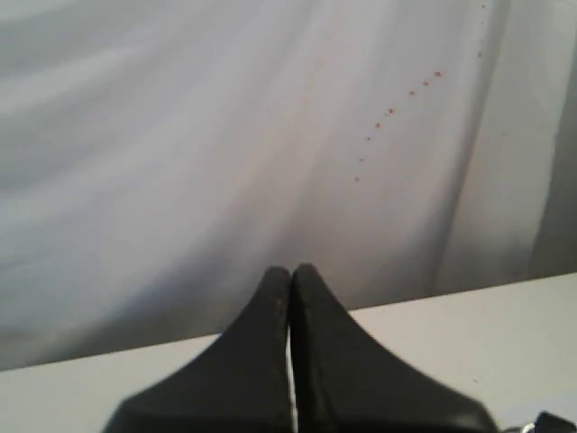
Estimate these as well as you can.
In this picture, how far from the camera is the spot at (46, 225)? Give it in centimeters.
It's about 59.4 cm away.
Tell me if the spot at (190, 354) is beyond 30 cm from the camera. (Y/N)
Y
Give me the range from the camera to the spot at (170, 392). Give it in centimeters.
Its depth is about 6.2 cm.
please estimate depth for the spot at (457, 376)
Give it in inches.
About 19.4 in from the camera.
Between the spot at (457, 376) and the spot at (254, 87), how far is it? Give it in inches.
I'd say 16.9 in.
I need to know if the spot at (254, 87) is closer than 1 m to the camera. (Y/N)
Y
